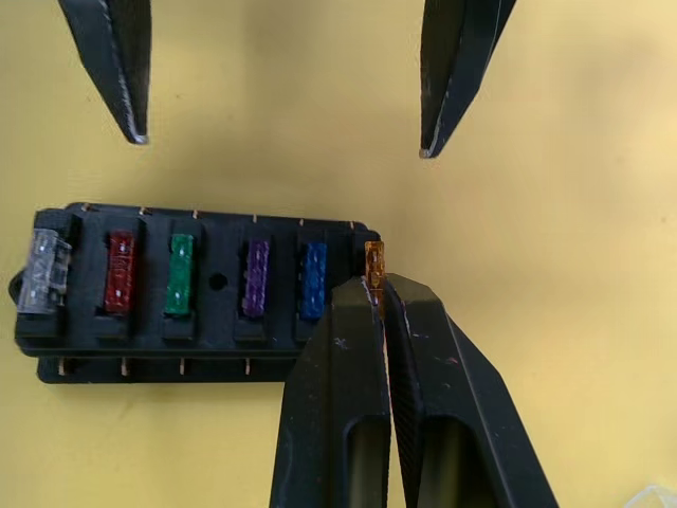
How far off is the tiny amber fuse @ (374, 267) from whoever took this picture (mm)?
About 109 millimetres
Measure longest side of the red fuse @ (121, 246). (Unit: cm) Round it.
About 2 centimetres
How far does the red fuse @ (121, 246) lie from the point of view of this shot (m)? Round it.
About 0.11 metres
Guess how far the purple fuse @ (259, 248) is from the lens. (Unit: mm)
About 114 millimetres
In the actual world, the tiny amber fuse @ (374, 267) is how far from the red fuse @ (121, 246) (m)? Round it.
About 0.07 metres
